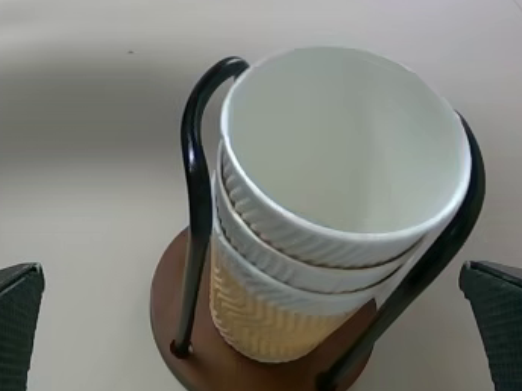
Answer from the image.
Quick one: depth of the cup at (346, 156)? Tell me briefly. -> 0.21 meters.
need width of the cup at (346, 156)
Tell me briefly. -> Somewhere near 0.07 meters.
distance from camera to the holder at (246, 388)? Tell me briefly. -> Roughly 0.26 meters.
